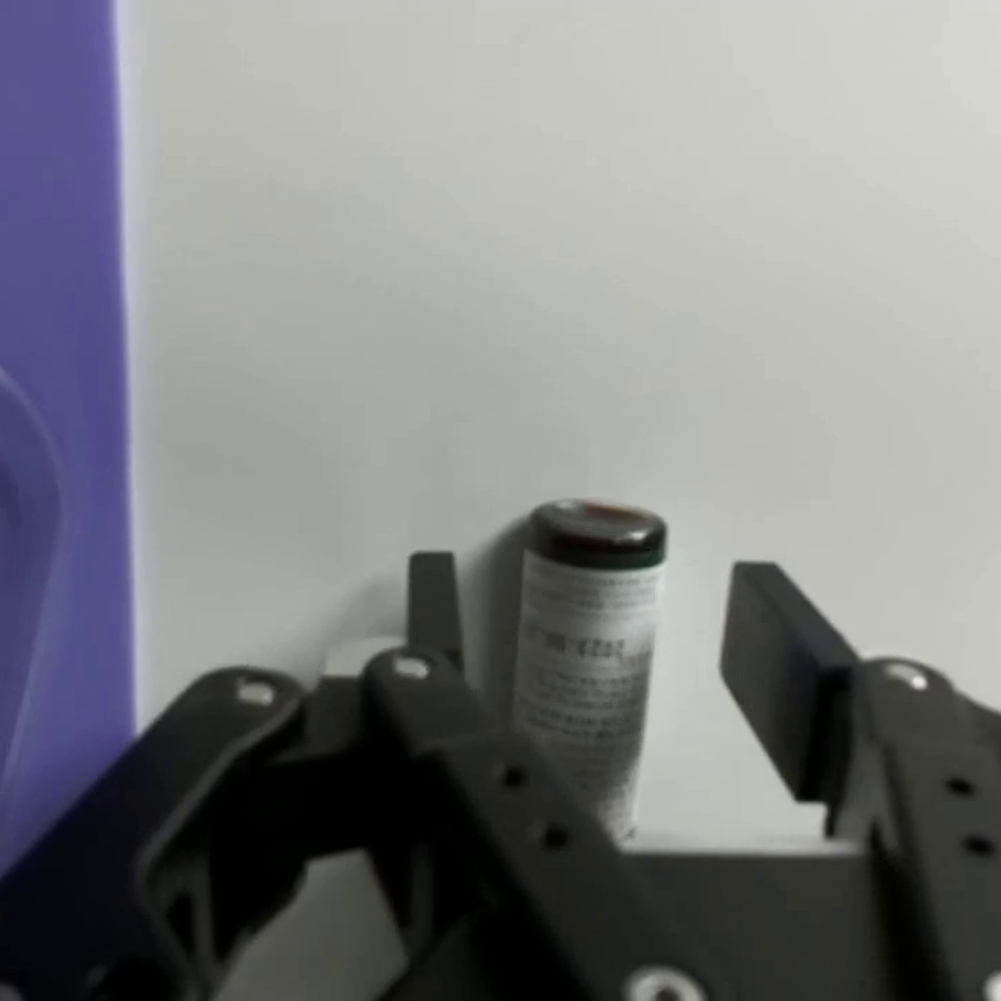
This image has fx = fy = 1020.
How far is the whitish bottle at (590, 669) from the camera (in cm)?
17.7
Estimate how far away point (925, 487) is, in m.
0.214
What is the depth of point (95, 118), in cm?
14.7
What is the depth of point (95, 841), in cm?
9.3
